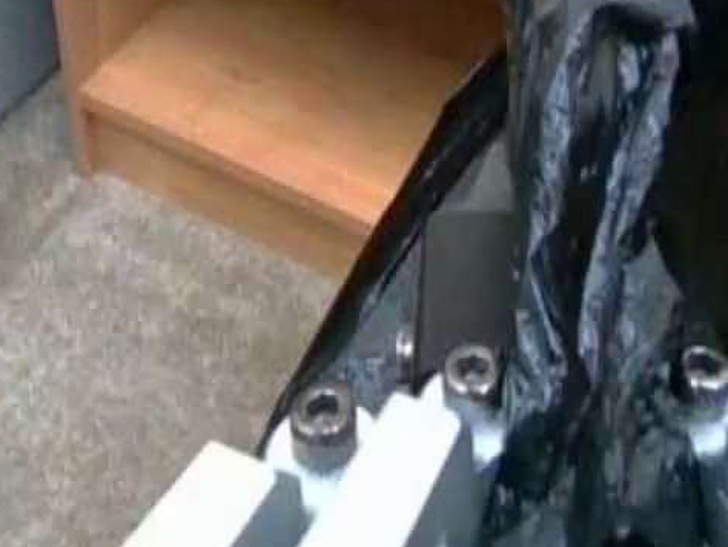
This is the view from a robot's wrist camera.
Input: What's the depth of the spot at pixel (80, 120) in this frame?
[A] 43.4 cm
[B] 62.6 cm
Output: B
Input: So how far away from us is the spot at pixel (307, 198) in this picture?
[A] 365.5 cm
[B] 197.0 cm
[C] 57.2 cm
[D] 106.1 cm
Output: C
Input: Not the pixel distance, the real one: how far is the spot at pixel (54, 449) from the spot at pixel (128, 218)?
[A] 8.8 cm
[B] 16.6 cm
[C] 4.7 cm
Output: B
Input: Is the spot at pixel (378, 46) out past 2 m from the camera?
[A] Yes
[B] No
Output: B
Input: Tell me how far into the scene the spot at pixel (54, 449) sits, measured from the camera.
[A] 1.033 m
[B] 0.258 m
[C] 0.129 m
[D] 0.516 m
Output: D
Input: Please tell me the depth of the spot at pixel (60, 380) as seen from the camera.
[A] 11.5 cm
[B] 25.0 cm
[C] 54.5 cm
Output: C
